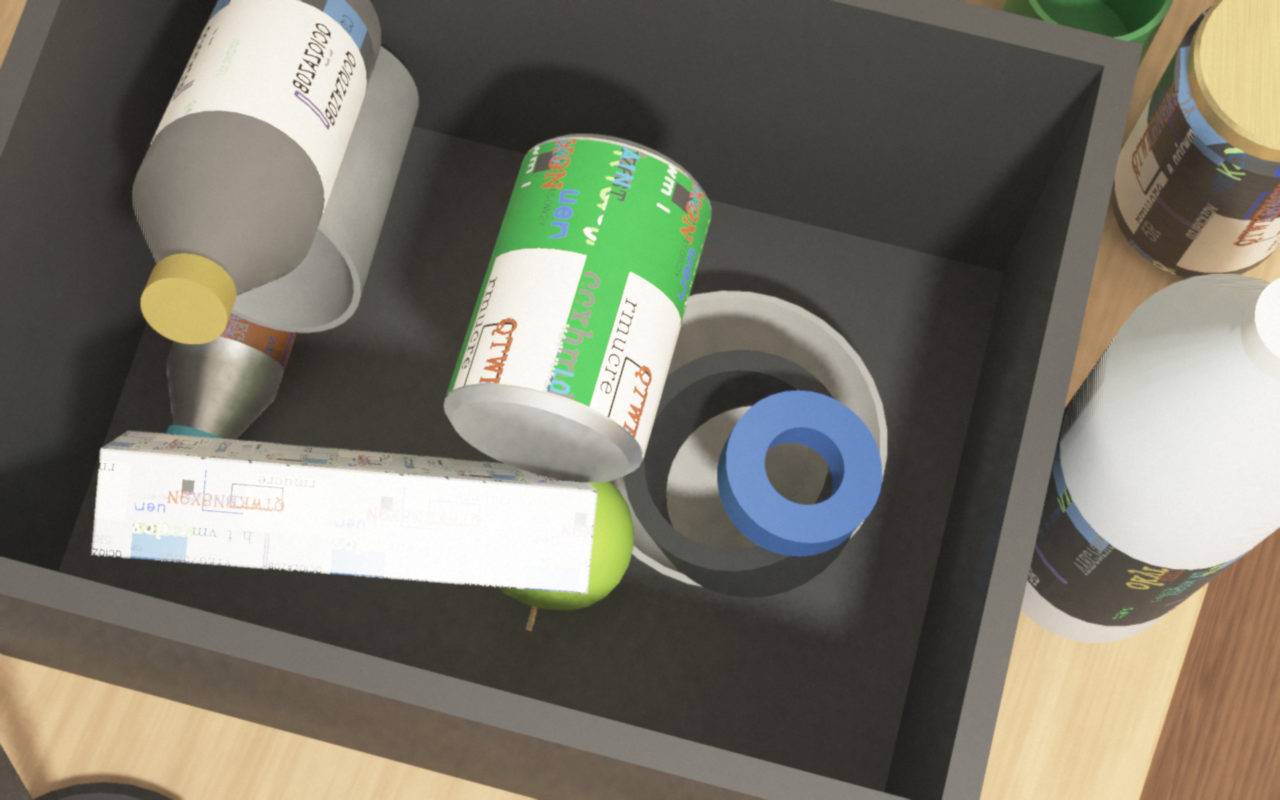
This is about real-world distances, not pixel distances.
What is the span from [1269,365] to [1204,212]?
27.0 centimetres

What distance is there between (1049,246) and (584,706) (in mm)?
288

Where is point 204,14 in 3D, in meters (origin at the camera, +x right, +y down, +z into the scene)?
(-0.194, -0.172, 0.929)

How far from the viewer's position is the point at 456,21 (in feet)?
2.847

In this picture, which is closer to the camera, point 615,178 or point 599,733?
point 599,733

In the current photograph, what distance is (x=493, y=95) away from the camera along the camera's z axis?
3.050ft

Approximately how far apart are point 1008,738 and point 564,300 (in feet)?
1.041

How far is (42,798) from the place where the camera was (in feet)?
2.905

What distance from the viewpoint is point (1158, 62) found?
100.2 cm

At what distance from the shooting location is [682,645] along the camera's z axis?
91.7cm

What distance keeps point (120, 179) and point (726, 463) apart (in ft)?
0.940

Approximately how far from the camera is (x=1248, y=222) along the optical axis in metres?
0.895

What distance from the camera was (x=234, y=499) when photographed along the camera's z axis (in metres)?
0.728

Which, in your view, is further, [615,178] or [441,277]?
[441,277]

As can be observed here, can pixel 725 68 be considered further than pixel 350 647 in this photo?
No

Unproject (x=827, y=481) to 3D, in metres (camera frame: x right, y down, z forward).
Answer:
(0.075, 0.033, 0.837)

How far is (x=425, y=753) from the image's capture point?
83.8 cm

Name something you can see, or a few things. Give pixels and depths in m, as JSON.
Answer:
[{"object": "box", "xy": [341, 512], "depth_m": 0.733}, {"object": "bottle", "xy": [249, 154], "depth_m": 0.732}]
